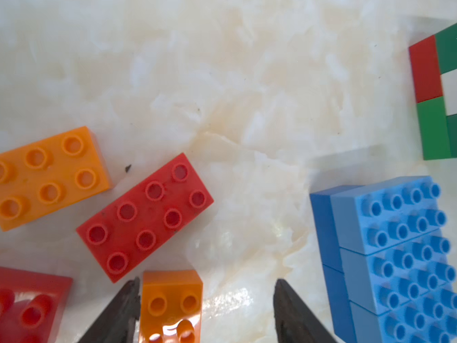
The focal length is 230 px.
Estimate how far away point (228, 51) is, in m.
0.157
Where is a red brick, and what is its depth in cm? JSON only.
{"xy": [145, 217], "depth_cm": 11.7}
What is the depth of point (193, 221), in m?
0.142
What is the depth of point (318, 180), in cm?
16.8
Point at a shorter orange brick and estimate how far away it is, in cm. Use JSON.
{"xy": [43, 177], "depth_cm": 10.6}
